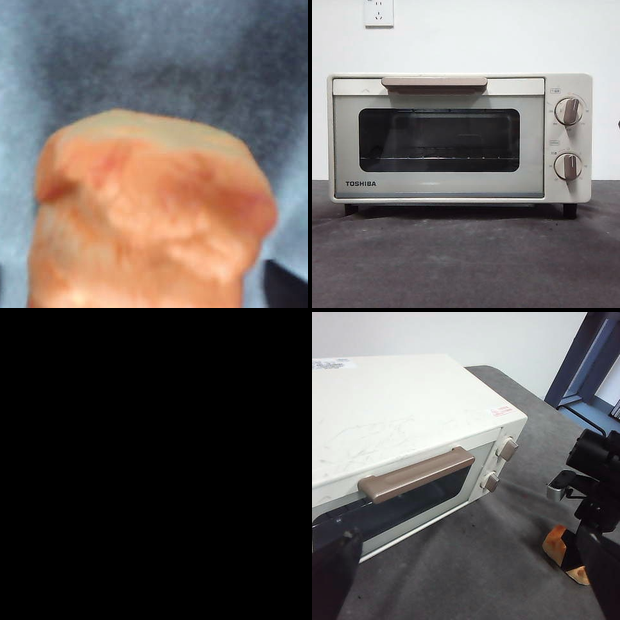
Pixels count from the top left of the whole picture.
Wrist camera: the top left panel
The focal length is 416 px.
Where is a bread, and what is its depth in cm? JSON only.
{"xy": [150, 260], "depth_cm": 8.6}
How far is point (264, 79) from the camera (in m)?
0.113
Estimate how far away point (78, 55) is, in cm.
11.7
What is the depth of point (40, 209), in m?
0.100
